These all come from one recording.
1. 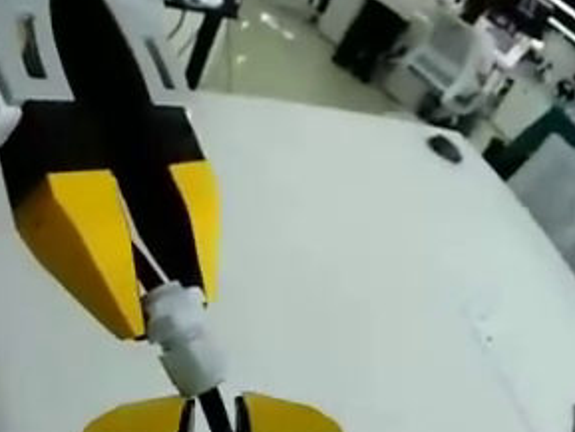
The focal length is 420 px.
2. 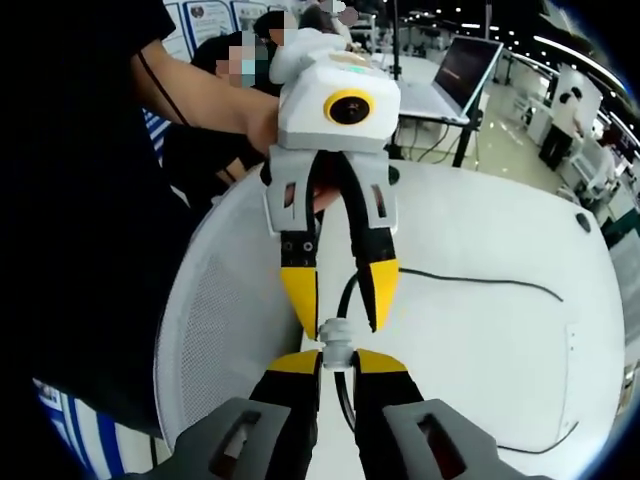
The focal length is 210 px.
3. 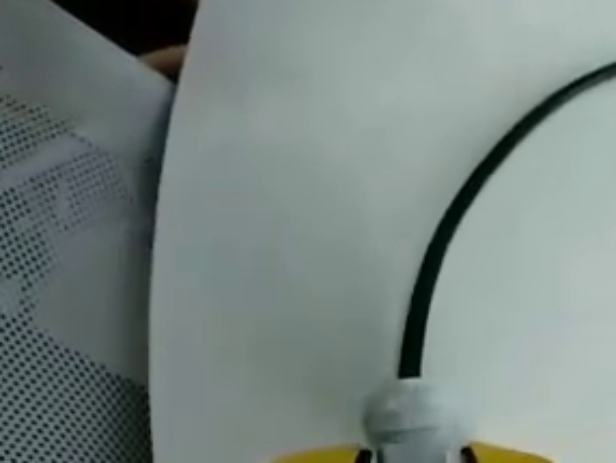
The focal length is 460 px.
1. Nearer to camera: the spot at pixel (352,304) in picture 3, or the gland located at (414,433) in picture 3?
the gland located at (414,433) in picture 3
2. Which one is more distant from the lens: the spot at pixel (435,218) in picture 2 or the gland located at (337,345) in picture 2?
My answer is the spot at pixel (435,218) in picture 2.
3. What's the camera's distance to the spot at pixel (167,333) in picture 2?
About 0.168 m from the camera.
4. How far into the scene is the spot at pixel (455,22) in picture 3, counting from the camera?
Close to 0.210 m.
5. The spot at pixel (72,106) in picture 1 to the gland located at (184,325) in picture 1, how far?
Somewhere around 0.068 m.
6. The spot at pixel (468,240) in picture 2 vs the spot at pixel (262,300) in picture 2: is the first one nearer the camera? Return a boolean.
False
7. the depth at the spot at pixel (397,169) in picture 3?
Somewhere near 0.175 m.
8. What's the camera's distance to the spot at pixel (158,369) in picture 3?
About 0.168 m.
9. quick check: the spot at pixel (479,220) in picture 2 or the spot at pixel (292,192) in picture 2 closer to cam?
Should be the spot at pixel (292,192) in picture 2.
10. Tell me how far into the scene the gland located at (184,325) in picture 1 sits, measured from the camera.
That's 0.108 m.
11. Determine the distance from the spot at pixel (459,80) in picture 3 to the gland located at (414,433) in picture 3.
About 0.150 m apart.
